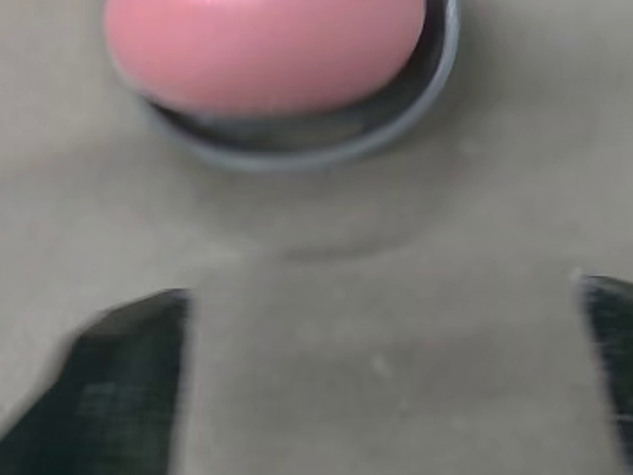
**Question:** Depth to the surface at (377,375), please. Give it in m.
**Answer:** 0.109 meters

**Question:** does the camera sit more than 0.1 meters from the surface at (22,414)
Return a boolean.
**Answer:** false

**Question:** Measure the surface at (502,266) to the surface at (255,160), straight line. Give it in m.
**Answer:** 0.044 meters

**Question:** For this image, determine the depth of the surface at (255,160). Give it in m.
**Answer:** 0.116 meters

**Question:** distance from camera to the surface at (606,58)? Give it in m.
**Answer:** 0.119 meters

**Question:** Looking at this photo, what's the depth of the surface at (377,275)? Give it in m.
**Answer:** 0.113 meters

